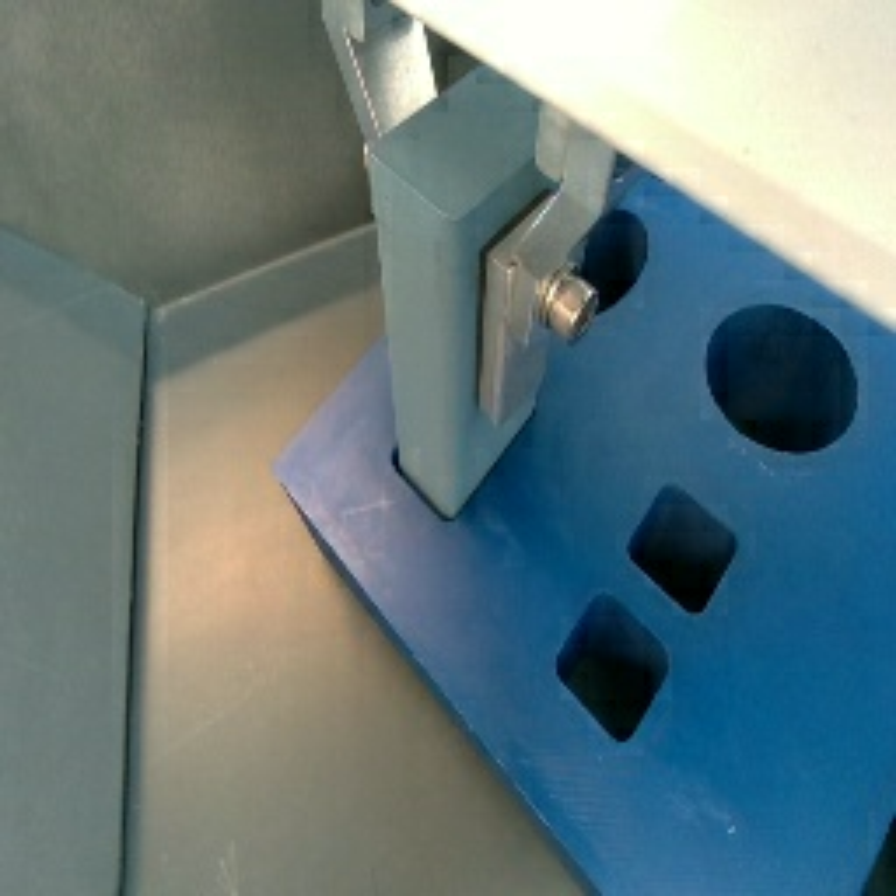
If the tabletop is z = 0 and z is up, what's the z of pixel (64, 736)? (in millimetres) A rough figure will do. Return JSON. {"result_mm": 18}
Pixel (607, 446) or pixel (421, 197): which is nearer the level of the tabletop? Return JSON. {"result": "pixel (607, 446)"}
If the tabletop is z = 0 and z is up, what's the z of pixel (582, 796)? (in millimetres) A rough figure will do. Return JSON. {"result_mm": 46}
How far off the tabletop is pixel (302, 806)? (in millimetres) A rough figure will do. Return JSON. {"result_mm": 0}
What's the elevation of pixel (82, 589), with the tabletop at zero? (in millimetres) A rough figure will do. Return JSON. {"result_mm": 17}
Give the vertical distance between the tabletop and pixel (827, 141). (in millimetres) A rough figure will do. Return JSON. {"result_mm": 157}
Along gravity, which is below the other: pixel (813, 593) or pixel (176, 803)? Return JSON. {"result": "pixel (176, 803)"}
